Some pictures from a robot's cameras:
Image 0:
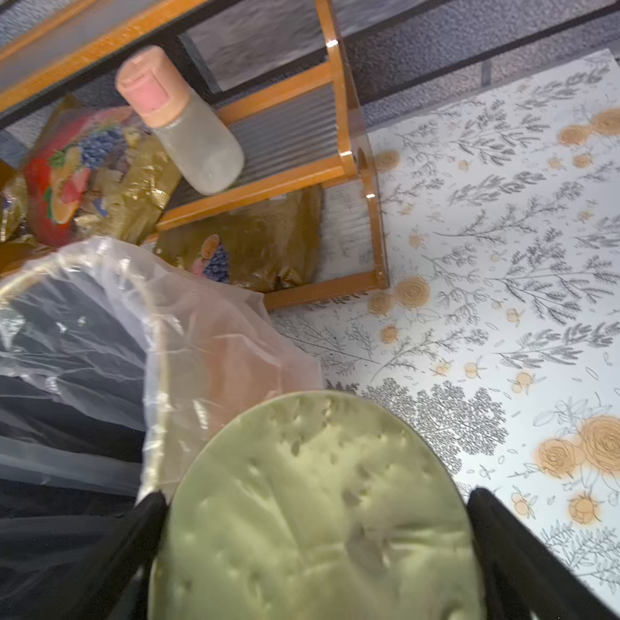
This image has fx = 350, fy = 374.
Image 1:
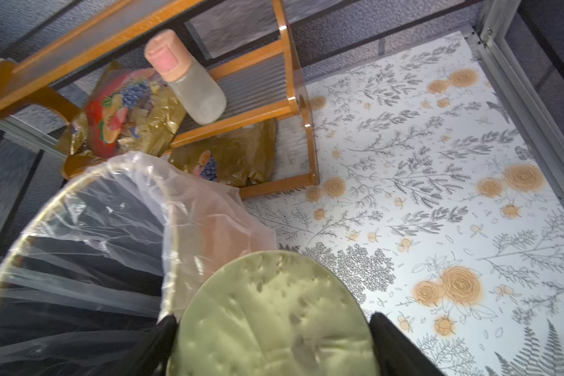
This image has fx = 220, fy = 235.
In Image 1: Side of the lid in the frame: left.
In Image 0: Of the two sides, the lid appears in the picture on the left.
